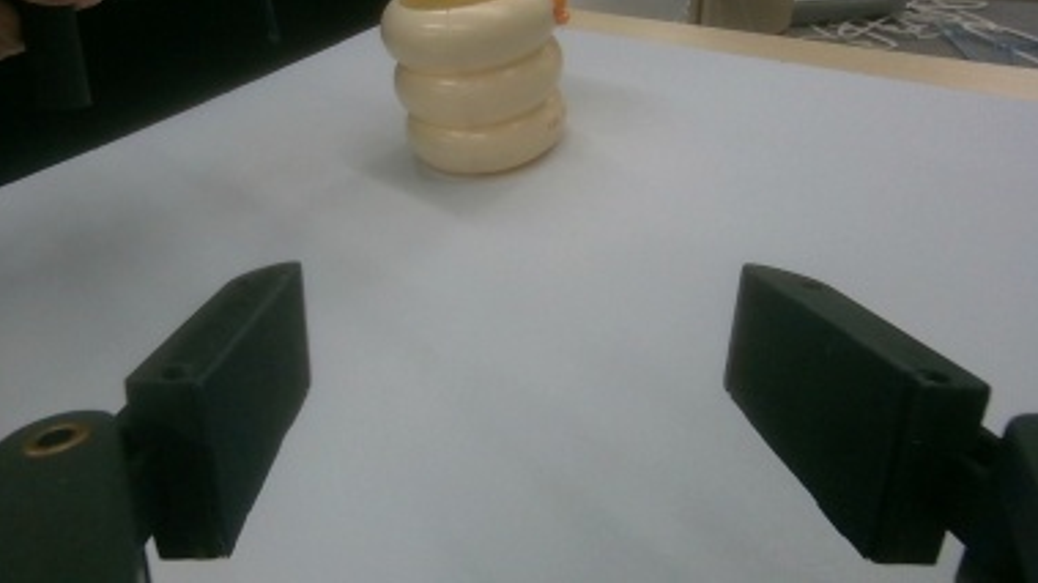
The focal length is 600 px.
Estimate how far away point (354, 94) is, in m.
0.495
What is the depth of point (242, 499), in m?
0.074
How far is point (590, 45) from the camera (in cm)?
50.1
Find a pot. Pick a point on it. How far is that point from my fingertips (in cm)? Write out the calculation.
Where the fingertips would meet: pixel (508, 289), depth ≈ 11.2 cm
Pot: pixel (477, 72), depth ≈ 32.2 cm
Forward = object depth − fingertip depth = 32.2 − 11.2 = 21.0 cm
Right of the fingertips ≈ 0.0 cm
Down from the fingertips ≈ -10.5 cm
Straight-line distance = √(forward² + right² + down²) = √(21.0² + 0.0² + (-10.5)²) = 23.5 cm
